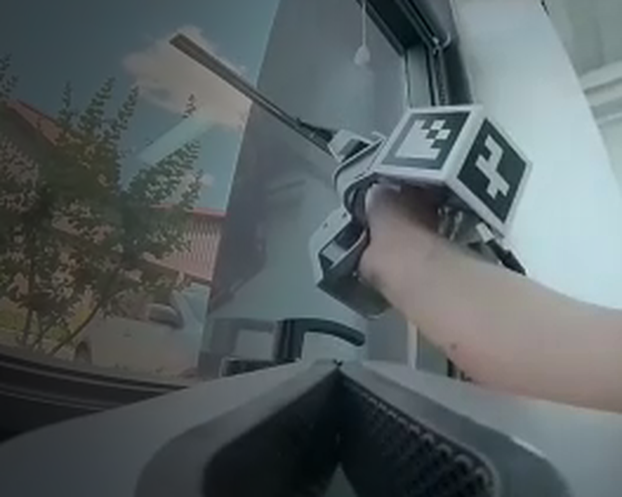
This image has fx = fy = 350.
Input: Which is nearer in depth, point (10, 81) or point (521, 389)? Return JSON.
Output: {"result": "point (521, 389)"}
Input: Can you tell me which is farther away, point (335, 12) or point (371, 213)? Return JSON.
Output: {"result": "point (335, 12)"}
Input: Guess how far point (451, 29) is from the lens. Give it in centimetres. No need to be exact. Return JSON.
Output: {"result_cm": 75}
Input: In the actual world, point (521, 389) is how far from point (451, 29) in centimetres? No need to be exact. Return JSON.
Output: {"result_cm": 89}
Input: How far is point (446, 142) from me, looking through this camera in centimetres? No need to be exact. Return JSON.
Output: {"result_cm": 21}
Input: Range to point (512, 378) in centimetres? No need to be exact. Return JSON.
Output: {"result_cm": 19}
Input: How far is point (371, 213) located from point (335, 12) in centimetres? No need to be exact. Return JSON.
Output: {"result_cm": 54}
